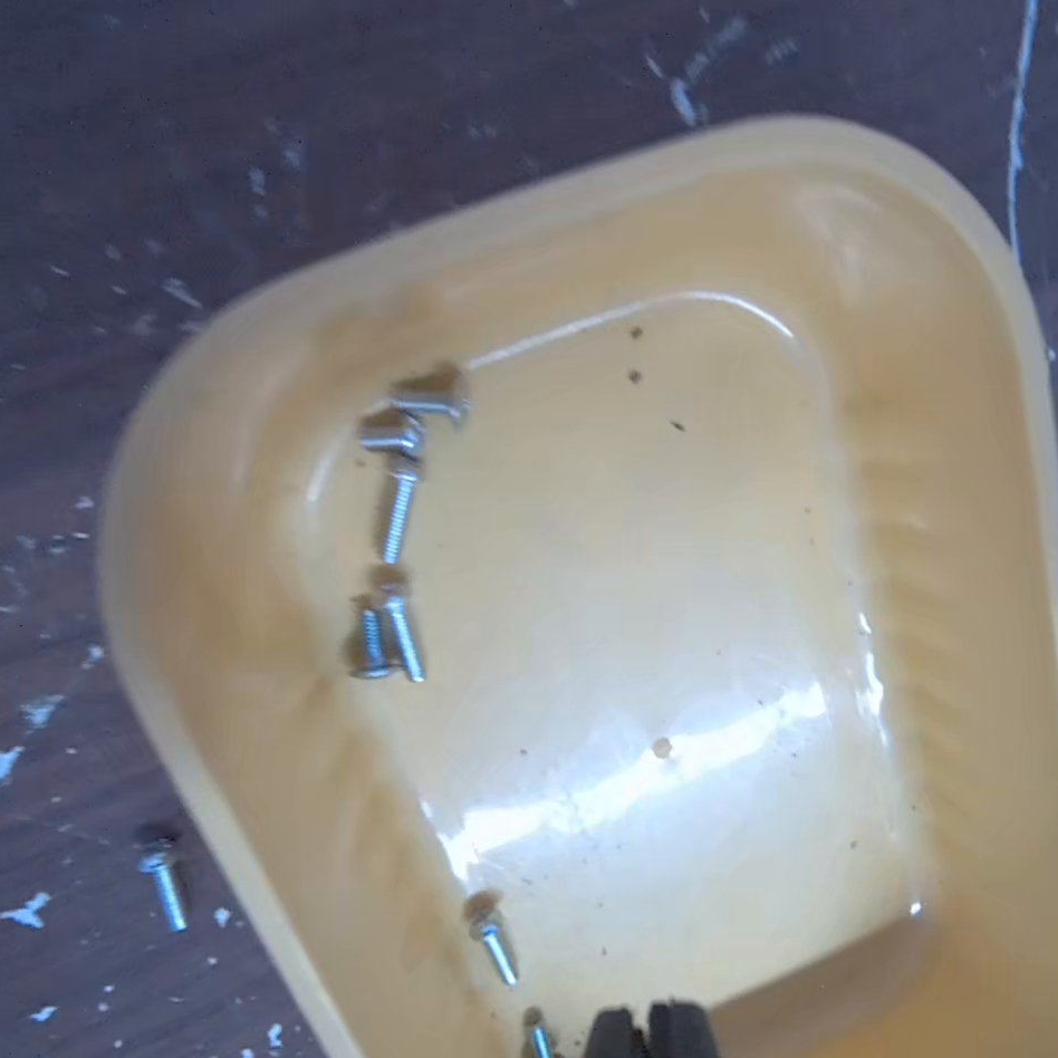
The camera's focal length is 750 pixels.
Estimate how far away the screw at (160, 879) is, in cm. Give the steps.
Real size ~ 2.2 cm
Opposite edges: (153, 846), (172, 930)
Apparent size = sqrt((172 - 153)**2 + (930 - 846)**2) = 86 px
Depth = focal length * real size / apparent size = 750 * 2.2 / 86 = 19.2 cm
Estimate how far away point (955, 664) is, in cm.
19.4
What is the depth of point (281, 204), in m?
0.161
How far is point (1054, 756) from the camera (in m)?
0.167
